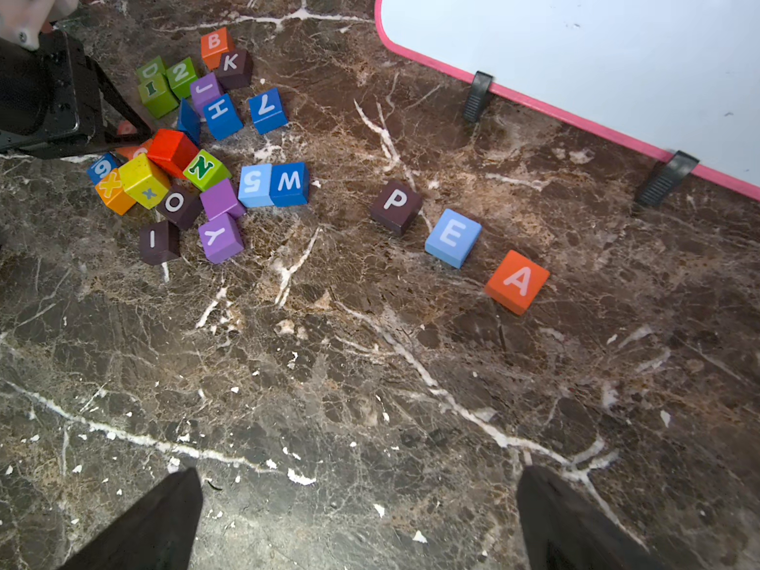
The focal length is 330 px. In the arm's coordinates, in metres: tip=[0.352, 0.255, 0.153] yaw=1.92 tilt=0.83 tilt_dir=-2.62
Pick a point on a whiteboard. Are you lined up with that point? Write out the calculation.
Whiteboard: at (688, 76)
Where the gripper would land if lowered straight down: (393, 456)
Gap right in the image ≈ 0.187 m
Gap up in the image ≈ 0.200 m
Image right, in the arm's axes = (cos(yaw), sin(yaw)) = (cos(1.92), sin(1.92)) = (-0.342, 0.940)
Image up, in the arm's axes = (-sin(yaw), cos(yaw)) = (-0.940, -0.342)
Move = gap right × image right + gap up × image up = 0.187 × (-0.342, 0.940) + 0.200 × (-0.940, -0.342) = (-0.252, 0.107) m
New position = tip + move = (0.352, 0.255) + (-0.252, 0.107) = (0.100, 0.362) m
Distance to move = √((-0.252)² + 0.107²) = 0.274 m
Lined up (within 0.02 m)? 0.274 ≥ 0.02, so no
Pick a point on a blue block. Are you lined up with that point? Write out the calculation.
Blue block: at (451, 241)
Where the gripper would land if lowered straight down: (393, 456)
Gap right in the image ≈ 0.048 m
Gap up in the image ≈ 0.136 m
Image right, in the arm's axes = (cos(yaw), sin(yaw)) = (cos(1.92), sin(1.92)) = (-0.342, 0.940)
Image up, in the arm's axes = (-sin(yaw), cos(yaw)) = (-0.940, -0.342)
Move = gap right × image right + gap up × image up = 0.048 × (-0.342, 0.940) + 0.136 × (-0.940, -0.342) = (-0.144, -0.001) m
New position = tip + move = (0.352, 0.255) + (-0.144, -0.001) = (0.208, 0.254) m
Distance to move = √((-0.144)² + (-0.001)²) = 0.144 m
Lined up (within 0.02 m)? 0.144 ≥ 0.02, so no
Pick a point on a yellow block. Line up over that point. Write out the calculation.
Yellow block: at (147, 184)
Where the gripper would land if lowered straight down: (393, 456)
Gap right in the image ≈ -0.213 m
Gap up in the image ≈ 0.211 m
Image right, in the arm's axes = (cos(yaw), sin(yaw)) = (cos(1.92), sin(1.92)) = (-0.342, 0.940)
Image up, in the arm's axes = (-sin(yaw), cos(yaw)) = (-0.940, -0.342)
Move = gap right × image right + gap up × image up = -0.213 × (-0.342, 0.940) + 0.211 × (-0.940, -0.342) = (-0.125, -0.272) m
New position = tip + move = (0.352, 0.255) + (-0.125, -0.272) = (0.227, -0.017) m
Distance to move = √((-0.125)² + (-0.272)²) = 0.299 m
Lined up to begin with (within 0.02 m)? 0.299 ≥ 0.02, so no
